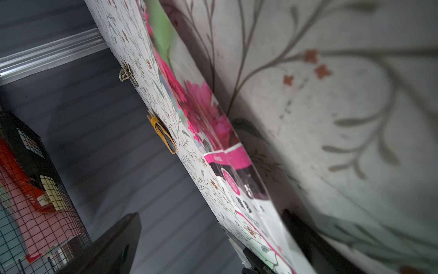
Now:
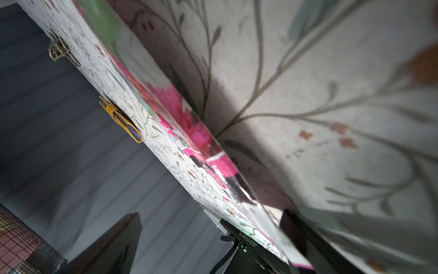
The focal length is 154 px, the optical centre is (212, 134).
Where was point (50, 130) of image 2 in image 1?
[110, 138]
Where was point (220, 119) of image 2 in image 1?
[225, 96]
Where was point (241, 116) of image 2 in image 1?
[239, 84]
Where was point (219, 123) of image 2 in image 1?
[225, 101]
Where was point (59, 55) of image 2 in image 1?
[125, 77]
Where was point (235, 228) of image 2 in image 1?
[259, 260]
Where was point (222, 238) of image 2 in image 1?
[244, 270]
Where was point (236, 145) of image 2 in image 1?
[241, 123]
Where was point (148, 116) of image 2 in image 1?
[179, 120]
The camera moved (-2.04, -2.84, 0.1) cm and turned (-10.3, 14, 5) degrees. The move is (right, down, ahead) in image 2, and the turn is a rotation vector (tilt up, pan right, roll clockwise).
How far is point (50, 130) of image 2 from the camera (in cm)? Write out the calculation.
Same point in image 1: (110, 138)
Lens distortion: small
With the camera's turn undone = (110, 138) rotated by (10.3, -14, -5) degrees = (42, 121)
Disparity in y = 121 - 130 = -9 px, too small to triangulate
Depth by eye ≈ 40.9 cm
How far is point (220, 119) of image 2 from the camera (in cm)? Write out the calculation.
Same point in image 1: (225, 96)
Lens distortion: small
With the camera's turn undone = (225, 96) rotated by (10.3, -14, -5) degrees = (182, 65)
Disparity in y = 65 - 119 = -54 px
Pixels from centre = 65 - 134 = -69 px
Depth = (focal length · move down - pixels from centre · move ahead) / disparity = (154 · (-2.84) - (-69) · 0.1) / (-54) = (-437.36 - (-6.9)) / (-54) = -430.46 / (-54) = 8.0 cm
